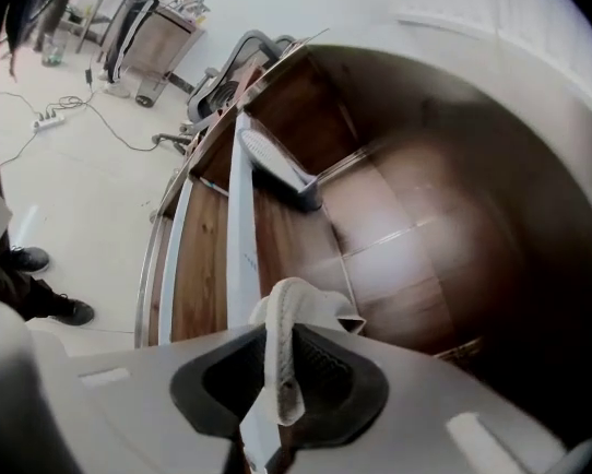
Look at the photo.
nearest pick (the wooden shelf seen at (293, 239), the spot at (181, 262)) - the wooden shelf seen at (293, 239)
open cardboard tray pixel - open cardboard tray not visible
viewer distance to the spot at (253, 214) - 22.5 cm
